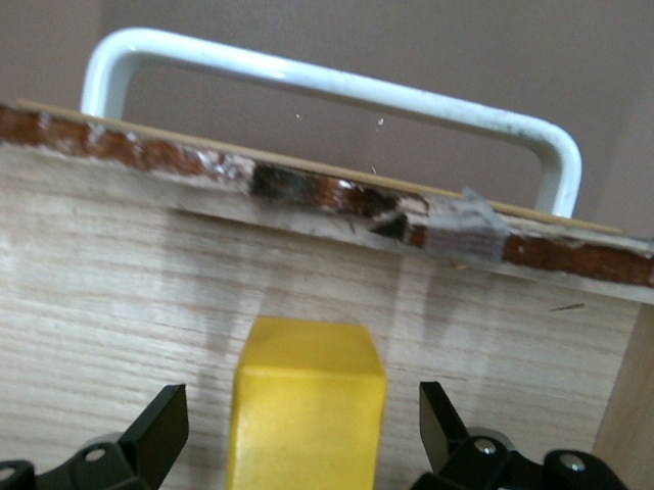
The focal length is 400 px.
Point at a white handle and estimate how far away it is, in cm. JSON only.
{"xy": [126, 50], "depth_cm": 12.0}
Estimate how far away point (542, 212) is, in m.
0.13
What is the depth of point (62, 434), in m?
0.17
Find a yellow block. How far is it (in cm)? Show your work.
Location: (310, 383)
Opposite edges: (233, 402), (381, 413)
Size in the image = √((381 − 233)² + (413 − 402)²) = 148 px
Real size ≈ 4.7 cm
Distance from the camera = focal length × real size ÷ size in the image = 400 × 4.7 ÷ 148 = 12.7 cm
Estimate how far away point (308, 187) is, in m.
0.10
